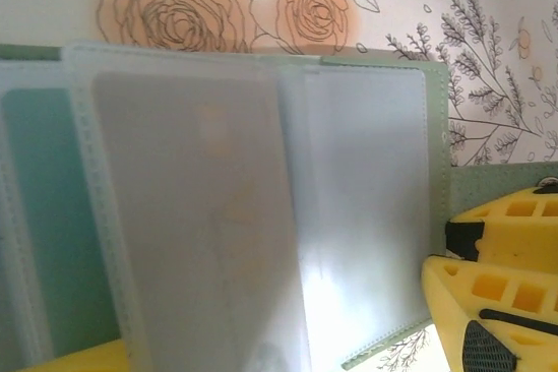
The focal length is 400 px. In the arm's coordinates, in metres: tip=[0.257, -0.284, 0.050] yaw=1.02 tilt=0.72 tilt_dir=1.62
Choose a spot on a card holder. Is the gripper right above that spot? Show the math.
Card holder: at (436, 152)
Spot straight below the gripper: (289, 313)
Offset right in the image: about 0.072 m
Offset up in the image: about 0.044 m
Image right, in the arm's axes = (cos(yaw), sin(yaw)) = (cos(1.02), sin(1.02)) = (0.523, 0.852)
Image up, in the arm's axes = (-sin(yaw), cos(yaw)) = (-0.852, 0.523)
Move = offset right * image right + offset up * image up = 0.072 * (0.523, 0.852) + 0.044 * (-0.852, 0.523) = (0.000, 0.084) m
Target = tip + move = (0.257, -0.284) + (0.000, 0.084) = (0.257, -0.200) m
Distance to move = sqrt(0.000^2 + 0.084^2) = 0.084 m
Lined up (within 0.02 m)? 0.084 >= 0.02, so no
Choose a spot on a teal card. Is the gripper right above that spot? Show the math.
Teal card: at (43, 225)
Spot straight below the gripper: (289, 313)
Offset right in the image: about -0.056 m
Offset up in the image: about 0.029 m
Image right, in the arm's axes = (cos(yaw), sin(yaw)) = (cos(1.02), sin(1.02)) = (0.523, 0.852)
Image up, in the arm's axes = (-sin(yaw), cos(yaw)) = (-0.852, 0.523)
Move = offset right * image right + offset up * image up = -0.056 * (0.523, 0.852) + 0.029 * (-0.852, 0.523) = (-0.054, -0.033) m
Target = tip + move = (0.257, -0.284) + (-0.054, -0.033) = (0.203, -0.317) m
Distance to move = sqrt((-0.054)^2 + (-0.033)^2) = 0.063 m
Lined up (within 0.02 m)? 0.063 >= 0.02, so no
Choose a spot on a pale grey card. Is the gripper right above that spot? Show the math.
Pale grey card: at (200, 214)
Spot straight below the gripper: (289, 313)
Offset right in the image: about -0.028 m
Offset up in the image: about 0.031 m
Image right, in the arm's axes = (cos(yaw), sin(yaw)) = (cos(1.02), sin(1.02)) = (0.523, 0.852)
Image up, in the arm's axes = (-sin(yaw), cos(yaw)) = (-0.852, 0.523)
Move = offset right * image right + offset up * image up = -0.028 * (0.523, 0.852) + 0.031 * (-0.852, 0.523) = (-0.041, -0.008) m
Target = tip + move = (0.257, -0.284) + (-0.041, -0.008) = (0.216, -0.292) m
Distance to move = sqrt((-0.041)^2 + (-0.008)^2) = 0.042 m
Lined up (within 0.02 m)? 0.042 >= 0.02, so no
